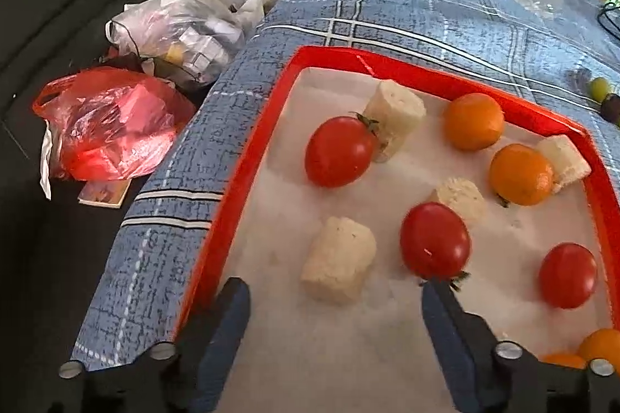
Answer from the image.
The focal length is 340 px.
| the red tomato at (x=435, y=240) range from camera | 13 centimetres |
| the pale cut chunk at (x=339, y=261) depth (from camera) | 12 centimetres |
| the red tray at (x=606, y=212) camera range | 16 centimetres |
